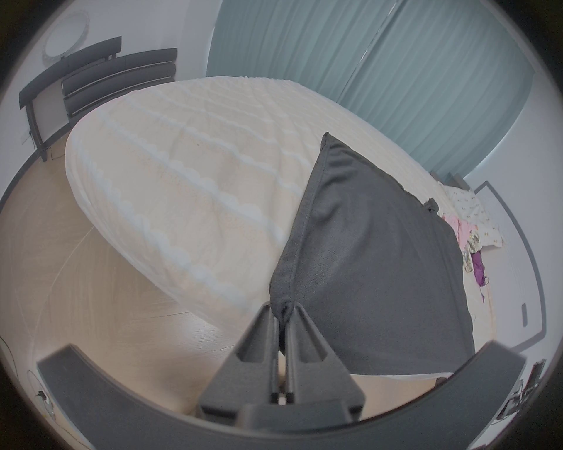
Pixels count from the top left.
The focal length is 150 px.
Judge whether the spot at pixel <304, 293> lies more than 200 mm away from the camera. no
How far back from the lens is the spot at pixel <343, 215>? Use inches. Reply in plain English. From the lens, the spot at pixel <343, 215> is about 7.8 in away.
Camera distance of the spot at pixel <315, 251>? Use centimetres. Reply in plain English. The depth of the spot at pixel <315, 251> is 15.9 cm.
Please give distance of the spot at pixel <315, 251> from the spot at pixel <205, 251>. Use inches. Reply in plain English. As the crow flies, the spot at pixel <315, 251> to the spot at pixel <205, 251> is 4.3 in.
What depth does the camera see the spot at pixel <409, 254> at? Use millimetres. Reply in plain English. The spot at pixel <409, 254> sits 216 mm from the camera.
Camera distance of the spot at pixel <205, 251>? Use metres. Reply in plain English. From the lens, the spot at pixel <205, 251> is about 0.125 m away.
